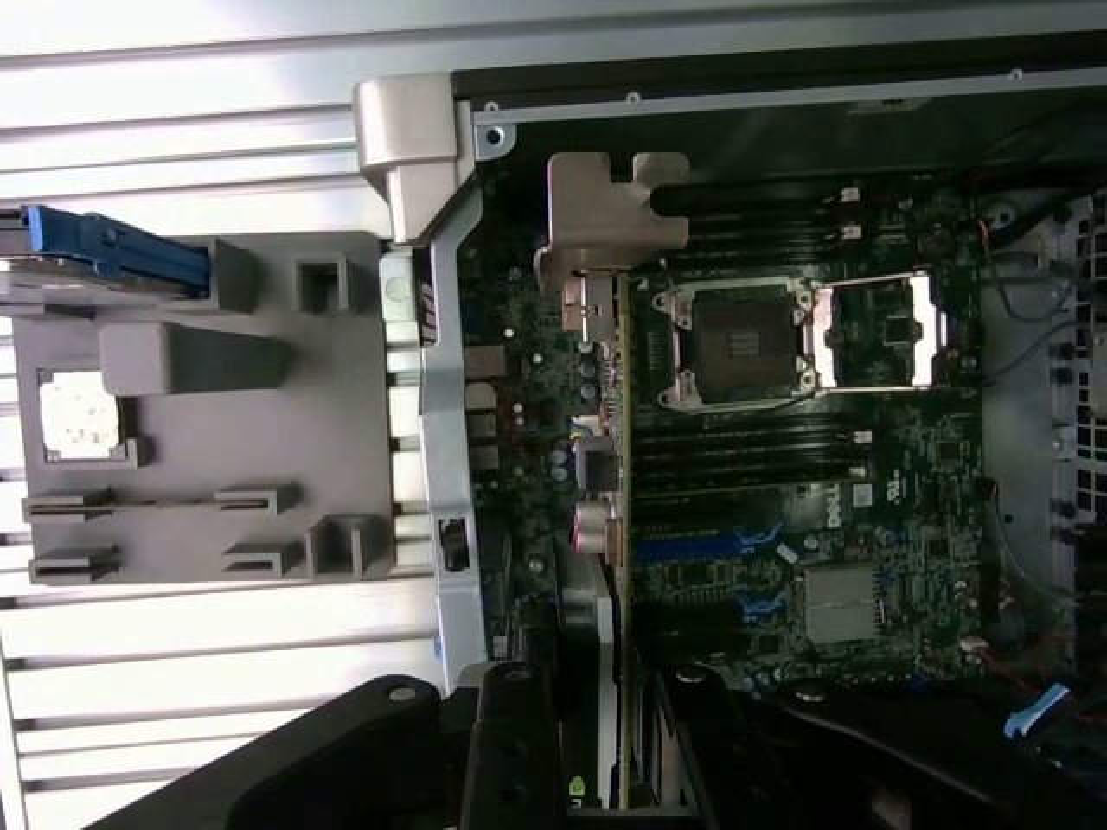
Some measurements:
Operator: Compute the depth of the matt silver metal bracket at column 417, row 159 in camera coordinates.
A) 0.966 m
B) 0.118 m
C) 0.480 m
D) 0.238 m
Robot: D
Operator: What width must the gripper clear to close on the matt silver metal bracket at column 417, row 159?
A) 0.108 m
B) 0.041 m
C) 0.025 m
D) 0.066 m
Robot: B
